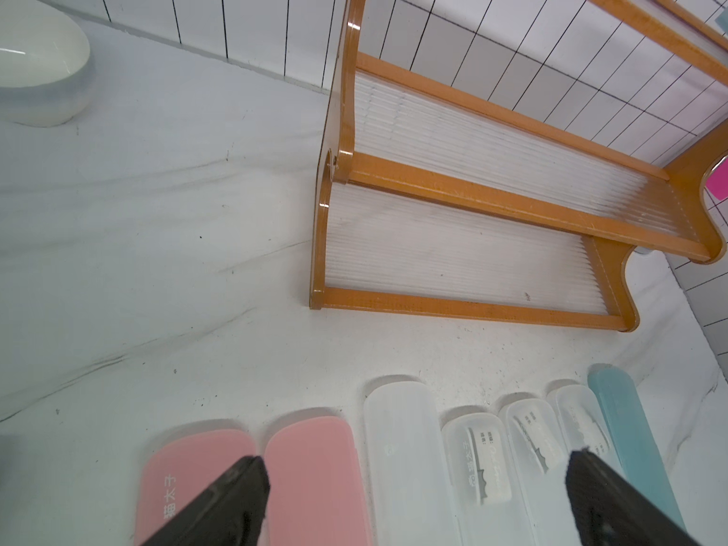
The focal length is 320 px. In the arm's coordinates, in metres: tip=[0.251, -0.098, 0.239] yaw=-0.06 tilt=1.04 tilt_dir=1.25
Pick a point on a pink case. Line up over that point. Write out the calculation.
Pink case: at (321, 536)
Spot straight below the gripper: (301, 474)
Gap right in the image ≈ 0.021 m
Gap up in the image ≈ -0.041 m
Image right, in the arm's axes = (cos(yaw), sin(yaw)) = (cos(-0.06), sin(-0.06)) = (0.998, -0.060)
Image up, in the arm's axes = (-sin(yaw), cos(yaw)) = (0.060, 0.998)
Move = gap right × image right + gap up × image up = 0.021 × (0.998, -0.060) + (-0.041) × (0.060, 0.998) = (0.018, -0.042) m
New position = tip + move = (0.251, -0.098) + (0.018, -0.042) = (0.269, -0.140) m
Length of the move = √(0.018² + (-0.042)²) = 0.046 m
Lined up already (within 0.02 m)? 0.046 ≥ 0.02, so no
